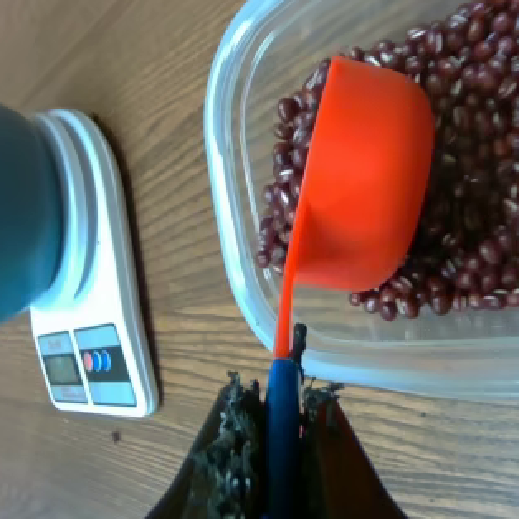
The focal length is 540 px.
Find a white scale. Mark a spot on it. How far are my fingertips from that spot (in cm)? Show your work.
Where the fingertips would meet: pixel (294, 416), depth ≈ 9.5 cm
White scale: pixel (88, 328), depth ≈ 36.7 cm
Forward = object depth − fingertip depth = 36.7 − 9.5 = 27.2 cm
Right of the fingertips ≈ -14.2 cm
Down from the fingertips ≈ 4.0 cm
Total distance = √(forward² + right² + down²) = √(27.2² + (-14.2)² + 4.0²) = 30.9 cm
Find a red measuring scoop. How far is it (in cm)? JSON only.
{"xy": [374, 128], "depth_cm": 12.9}
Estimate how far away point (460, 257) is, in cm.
16.0
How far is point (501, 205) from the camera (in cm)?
15.7
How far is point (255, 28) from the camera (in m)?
0.161
